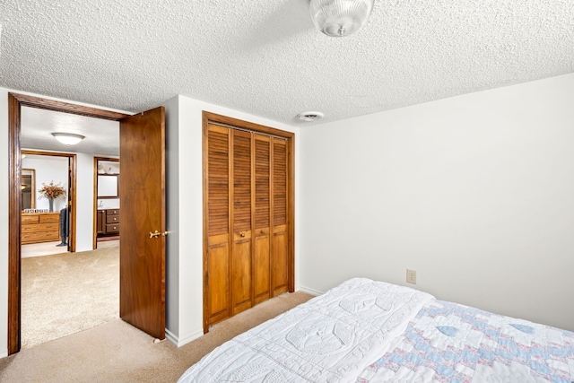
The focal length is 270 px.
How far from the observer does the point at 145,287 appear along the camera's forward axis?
259cm

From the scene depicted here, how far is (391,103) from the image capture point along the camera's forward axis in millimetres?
2658

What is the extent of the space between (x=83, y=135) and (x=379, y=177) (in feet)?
14.4

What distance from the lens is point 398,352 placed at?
1.33 meters

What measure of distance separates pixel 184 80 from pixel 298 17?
3.67 feet

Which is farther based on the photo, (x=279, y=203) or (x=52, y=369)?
(x=279, y=203)

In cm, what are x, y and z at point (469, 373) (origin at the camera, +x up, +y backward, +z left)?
(-78, -117, -78)

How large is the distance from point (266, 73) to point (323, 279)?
2558mm

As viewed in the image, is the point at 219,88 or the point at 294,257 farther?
the point at 294,257

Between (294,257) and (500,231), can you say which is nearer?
(500,231)

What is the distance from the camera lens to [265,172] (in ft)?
10.9

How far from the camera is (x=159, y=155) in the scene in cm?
245

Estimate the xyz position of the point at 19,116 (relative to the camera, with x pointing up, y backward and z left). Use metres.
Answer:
(0.62, -2.26, 2.20)

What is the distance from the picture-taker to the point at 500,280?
228cm

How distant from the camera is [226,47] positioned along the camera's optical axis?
5.28 ft

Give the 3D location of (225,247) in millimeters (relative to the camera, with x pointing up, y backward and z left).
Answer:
(-584, -2885, 645)

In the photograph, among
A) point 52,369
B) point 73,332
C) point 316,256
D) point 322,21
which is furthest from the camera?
point 316,256

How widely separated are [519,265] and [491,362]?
1353 millimetres

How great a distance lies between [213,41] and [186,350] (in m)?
2.37

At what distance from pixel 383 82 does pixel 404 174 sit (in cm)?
104

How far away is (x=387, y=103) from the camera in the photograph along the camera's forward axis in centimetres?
266

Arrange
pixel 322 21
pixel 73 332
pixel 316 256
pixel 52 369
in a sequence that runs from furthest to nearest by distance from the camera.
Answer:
pixel 316 256, pixel 73 332, pixel 52 369, pixel 322 21

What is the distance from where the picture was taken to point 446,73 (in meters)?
2.00
